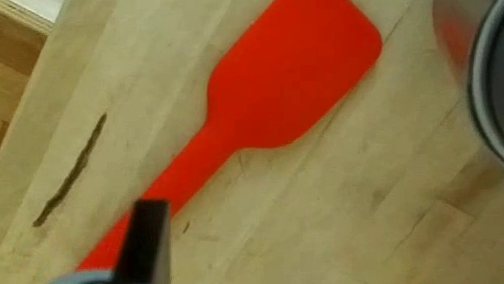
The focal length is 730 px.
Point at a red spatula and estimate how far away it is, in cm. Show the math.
Position in the image: (296, 65)
Edges: (214, 70), (292, 140)
Apparent span = sqrt((292 - 214)^2 + (140 - 70)^2) = 105 px
True span: about 5.2 cm
Depth = focal length * true span / apparent span = 730 * 5.2 / 105 = 36.2 cm
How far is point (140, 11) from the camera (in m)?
0.337
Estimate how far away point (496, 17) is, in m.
0.205
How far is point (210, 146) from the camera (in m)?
0.361
